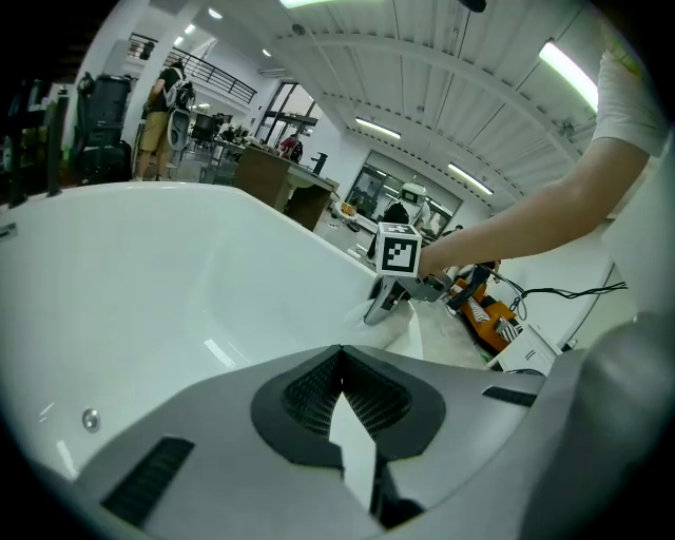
Operator: I need to know if the spot at pixel <380, 133> is closer than 180cm to the camera.
Robot: No.
Operator: The spot at pixel <207, 307> from the spot at pixel <380, 133>, distance (centimetres)?
Robot: Approximately 526cm.
Operator: Please estimate how far the spot at pixel <284, 134> lies from the spot at pixel <373, 134>. (in centimetres)
Robot: Approximately 348cm.
